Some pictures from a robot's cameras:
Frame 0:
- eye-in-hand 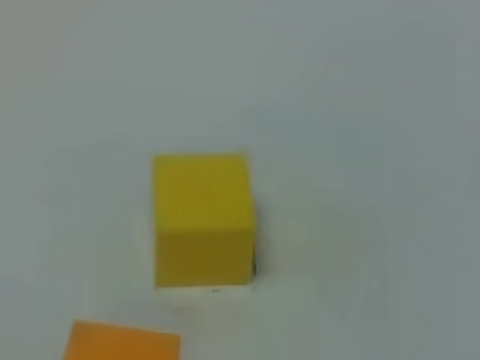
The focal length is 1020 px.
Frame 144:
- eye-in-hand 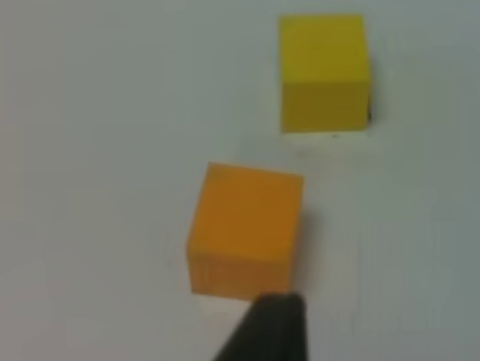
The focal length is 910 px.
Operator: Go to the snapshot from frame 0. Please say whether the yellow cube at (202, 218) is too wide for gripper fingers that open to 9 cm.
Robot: no
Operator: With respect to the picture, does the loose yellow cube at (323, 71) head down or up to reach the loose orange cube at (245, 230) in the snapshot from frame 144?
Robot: down
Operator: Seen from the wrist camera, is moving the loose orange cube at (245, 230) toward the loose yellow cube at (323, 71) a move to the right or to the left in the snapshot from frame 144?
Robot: right
